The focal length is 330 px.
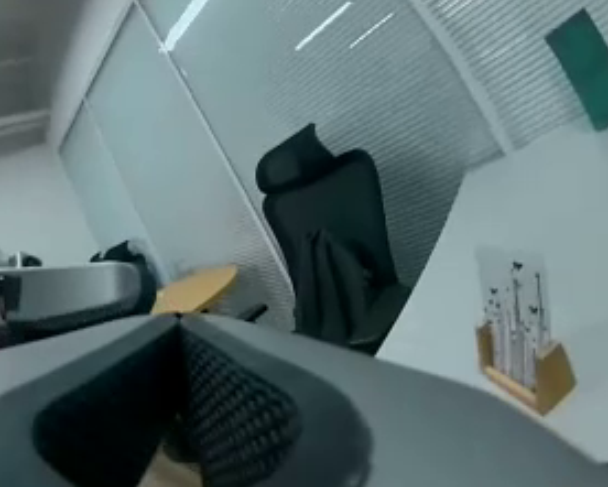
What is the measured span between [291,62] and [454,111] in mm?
651

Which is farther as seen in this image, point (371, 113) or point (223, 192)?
point (223, 192)

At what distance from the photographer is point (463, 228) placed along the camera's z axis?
782mm

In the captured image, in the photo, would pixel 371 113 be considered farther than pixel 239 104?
No

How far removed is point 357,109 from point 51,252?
10.652 ft

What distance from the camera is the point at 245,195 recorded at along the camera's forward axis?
67.35 inches

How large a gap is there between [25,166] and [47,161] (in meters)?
0.258

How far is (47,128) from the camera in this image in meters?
2.769

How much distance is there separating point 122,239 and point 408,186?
2.462 meters

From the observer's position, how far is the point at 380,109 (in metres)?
1.195

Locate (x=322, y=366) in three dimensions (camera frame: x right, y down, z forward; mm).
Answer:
(6, 32, 90)

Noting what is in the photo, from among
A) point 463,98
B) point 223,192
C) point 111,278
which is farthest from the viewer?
point 223,192

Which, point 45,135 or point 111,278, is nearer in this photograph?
point 111,278

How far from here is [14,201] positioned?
254.7cm

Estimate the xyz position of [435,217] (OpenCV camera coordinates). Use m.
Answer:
(0.490, -0.084, 1.291)

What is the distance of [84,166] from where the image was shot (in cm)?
259.4

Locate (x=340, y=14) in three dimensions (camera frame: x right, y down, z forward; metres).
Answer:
(0.186, -0.816, 1.073)

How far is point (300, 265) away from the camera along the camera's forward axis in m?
1.151

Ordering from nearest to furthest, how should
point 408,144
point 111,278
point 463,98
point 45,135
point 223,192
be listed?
point 111,278
point 463,98
point 408,144
point 223,192
point 45,135

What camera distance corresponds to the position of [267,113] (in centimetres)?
142.8

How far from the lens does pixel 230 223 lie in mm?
1865

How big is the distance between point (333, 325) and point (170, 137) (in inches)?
56.45

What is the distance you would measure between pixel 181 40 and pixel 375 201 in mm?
1298
